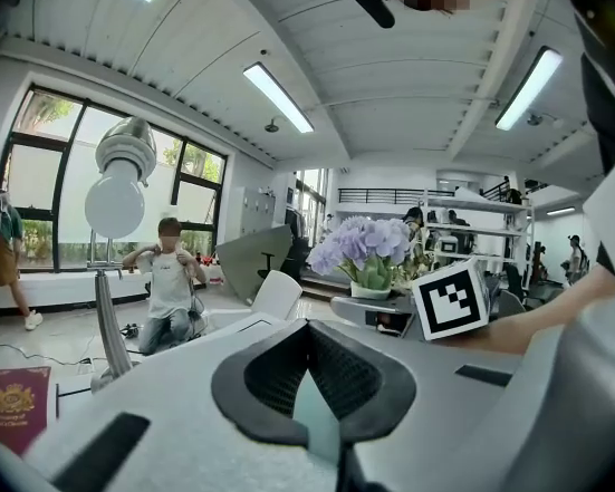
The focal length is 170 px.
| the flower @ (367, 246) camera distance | 21 centimeters |
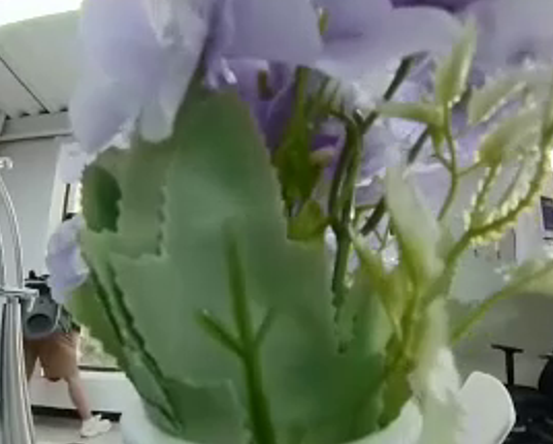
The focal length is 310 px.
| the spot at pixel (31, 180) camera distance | 268 centimeters |
